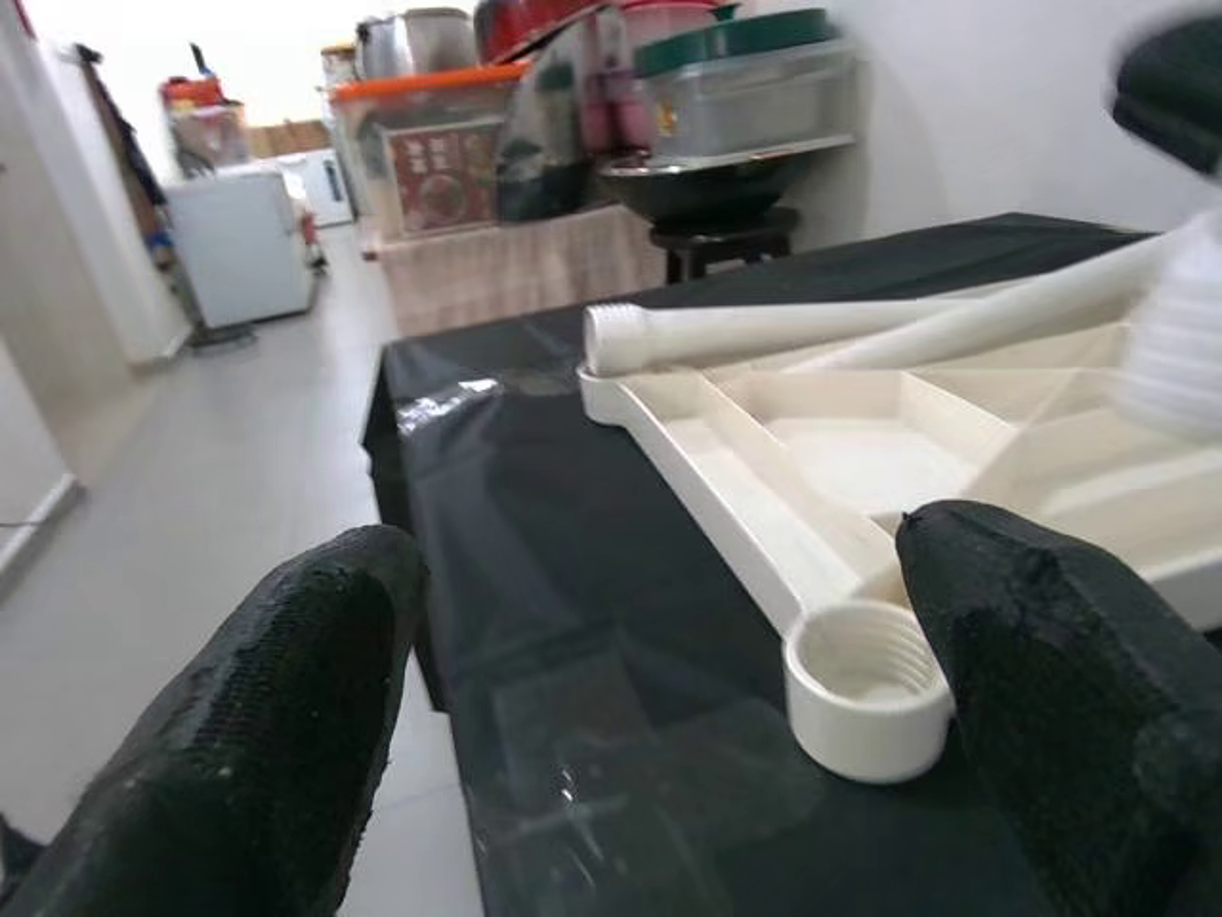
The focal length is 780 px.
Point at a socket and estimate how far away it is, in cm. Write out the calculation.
Location: (865, 686)
Endpoints: (836, 605), (895, 782)
Size in the image = √((895 - 836)² + (782 - 605)²) = 187 px
True size ≈ 6.2 cm
Depth = focal length · true size / size in the image = 780 · 6.2 / 187 = 25.9 cm
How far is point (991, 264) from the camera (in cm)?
78.9
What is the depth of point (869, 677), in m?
0.28
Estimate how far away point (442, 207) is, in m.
1.37
